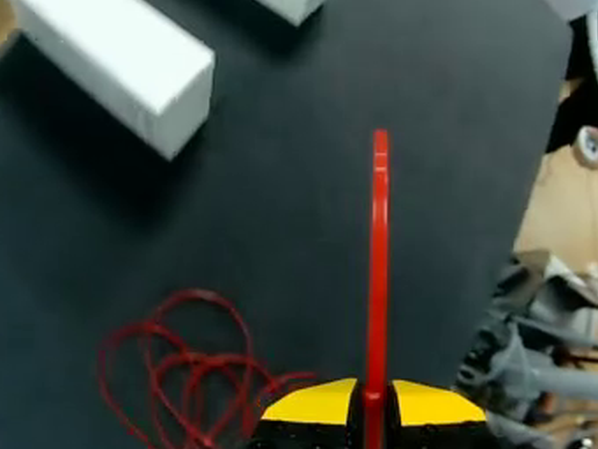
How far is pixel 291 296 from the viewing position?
35.6 centimetres

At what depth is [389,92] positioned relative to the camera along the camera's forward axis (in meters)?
0.421

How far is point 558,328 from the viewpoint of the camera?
97.7cm

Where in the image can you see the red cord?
[183, 381]

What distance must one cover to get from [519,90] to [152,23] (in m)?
0.530

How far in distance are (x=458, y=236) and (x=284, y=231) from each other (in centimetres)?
21.0

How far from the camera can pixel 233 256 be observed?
0.348 metres

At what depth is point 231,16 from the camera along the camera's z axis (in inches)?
15.06

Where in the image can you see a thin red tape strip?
(379, 264)

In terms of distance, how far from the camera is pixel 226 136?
1.190ft

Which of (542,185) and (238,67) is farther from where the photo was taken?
(542,185)

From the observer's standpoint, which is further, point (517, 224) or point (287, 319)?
point (517, 224)

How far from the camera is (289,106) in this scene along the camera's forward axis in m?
0.385

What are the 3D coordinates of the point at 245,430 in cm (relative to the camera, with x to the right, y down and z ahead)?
(-6.1, 19.7, 32.2)

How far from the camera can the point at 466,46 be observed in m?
0.473

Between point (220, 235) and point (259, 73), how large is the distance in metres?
0.177

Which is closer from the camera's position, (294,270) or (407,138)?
(294,270)

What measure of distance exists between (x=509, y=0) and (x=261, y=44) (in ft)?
1.655

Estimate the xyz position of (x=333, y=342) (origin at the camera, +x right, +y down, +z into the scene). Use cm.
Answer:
(3.1, 11.7, 35.9)
